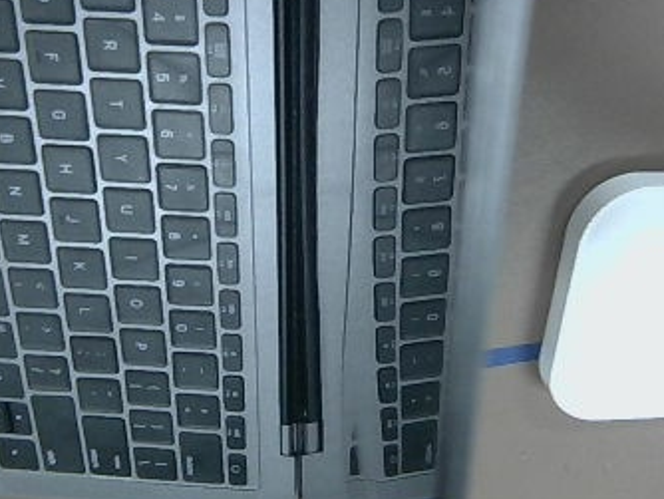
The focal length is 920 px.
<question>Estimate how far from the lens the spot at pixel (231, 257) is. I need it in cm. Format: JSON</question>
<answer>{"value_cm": 32.3}</answer>
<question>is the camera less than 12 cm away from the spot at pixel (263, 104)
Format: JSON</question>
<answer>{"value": false}</answer>
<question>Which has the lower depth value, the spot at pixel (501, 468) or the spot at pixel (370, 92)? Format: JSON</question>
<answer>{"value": "spot at pixel (370, 92)"}</answer>
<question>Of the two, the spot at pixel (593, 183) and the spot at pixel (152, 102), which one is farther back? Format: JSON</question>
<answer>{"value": "spot at pixel (593, 183)"}</answer>
